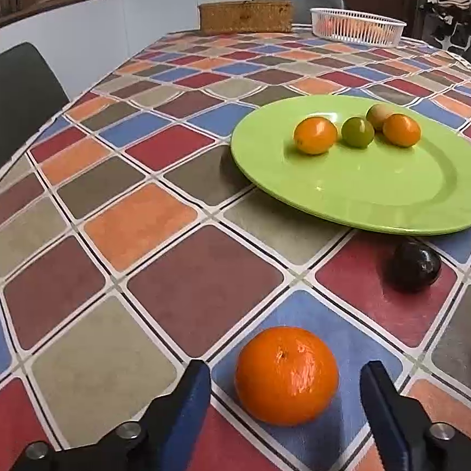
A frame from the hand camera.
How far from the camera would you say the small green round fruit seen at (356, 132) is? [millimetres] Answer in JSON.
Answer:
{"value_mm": 257}
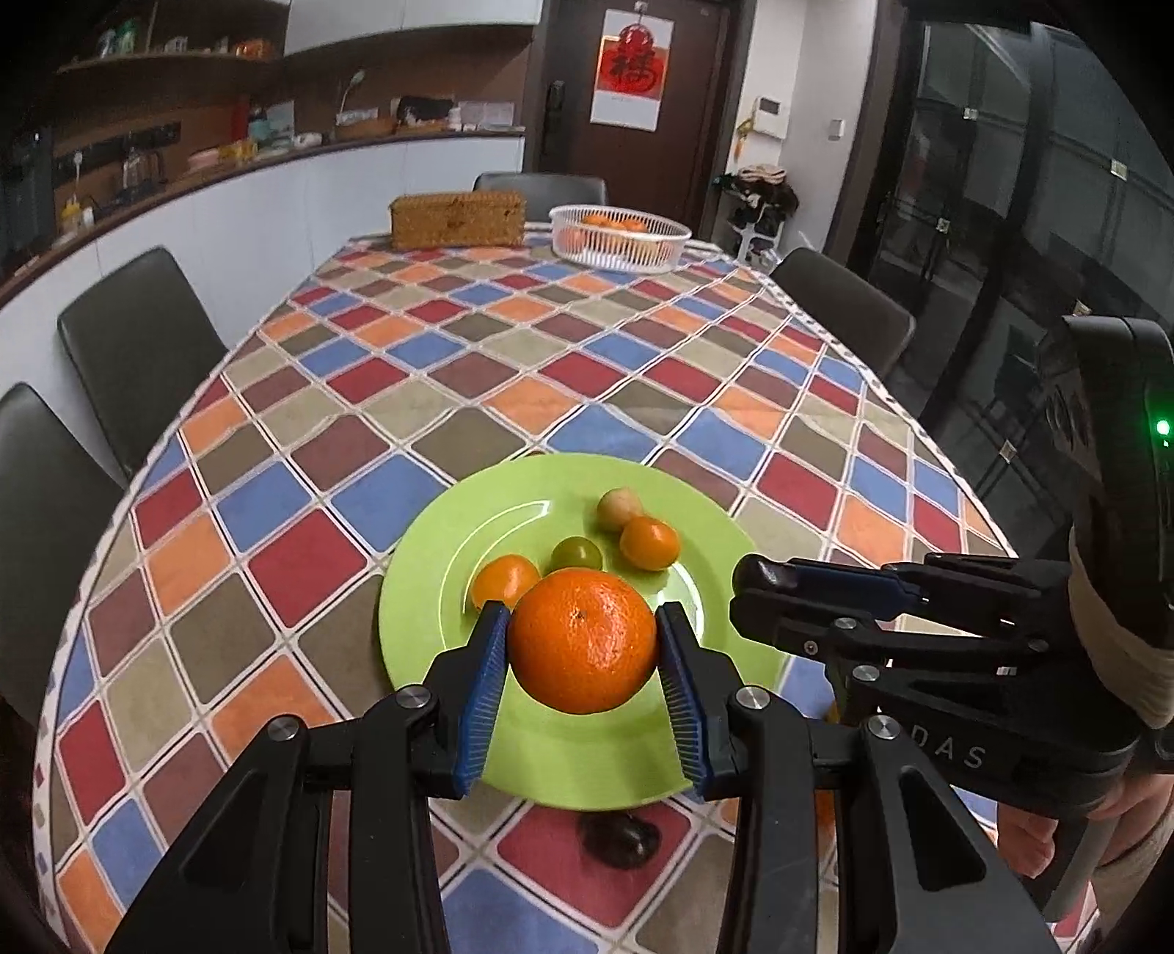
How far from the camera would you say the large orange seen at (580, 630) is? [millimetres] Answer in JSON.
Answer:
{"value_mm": 102}
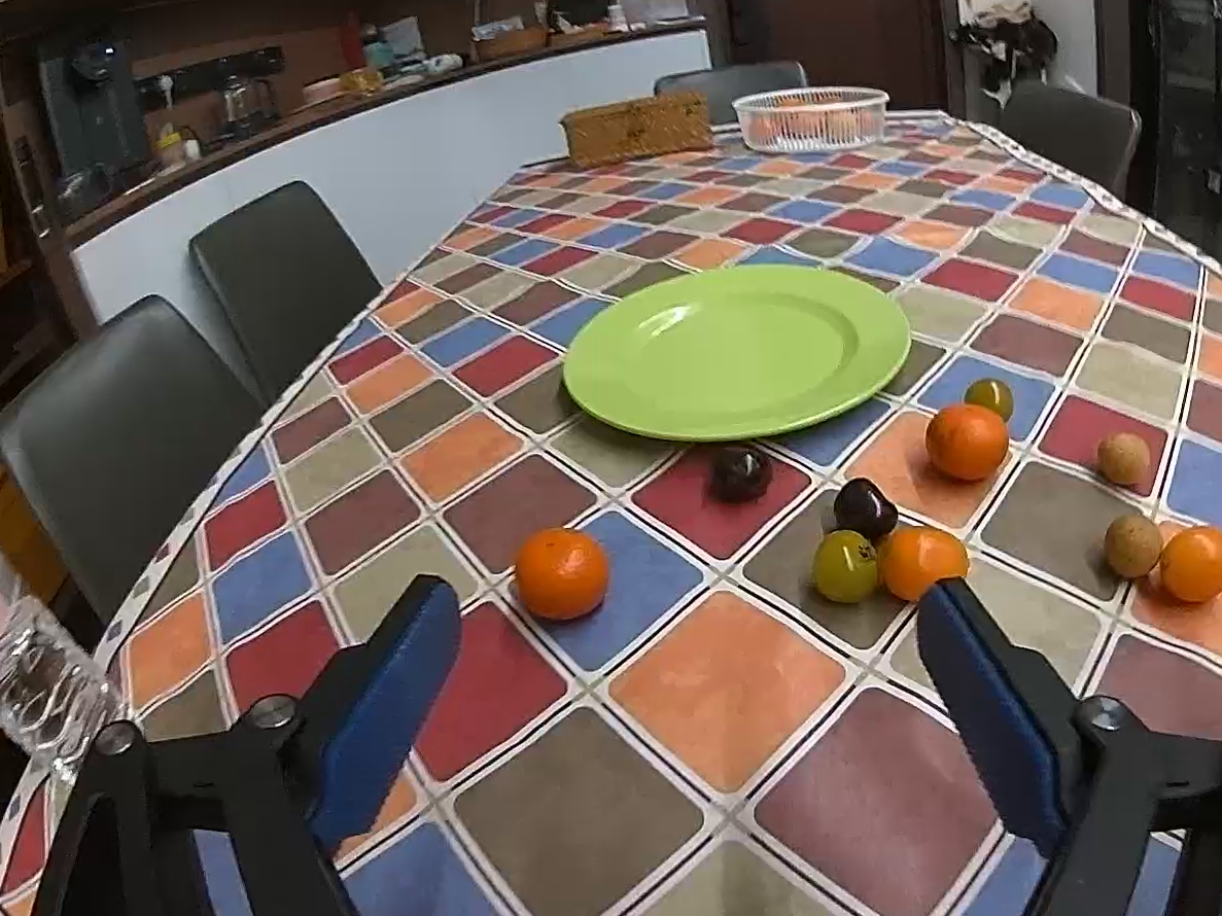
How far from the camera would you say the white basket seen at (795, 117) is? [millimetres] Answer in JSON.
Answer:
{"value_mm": 890}
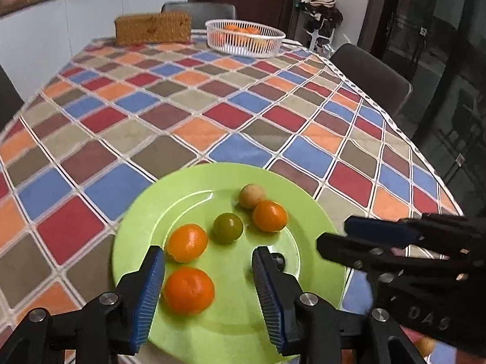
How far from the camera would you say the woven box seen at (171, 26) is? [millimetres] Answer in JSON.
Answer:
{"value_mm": 678}
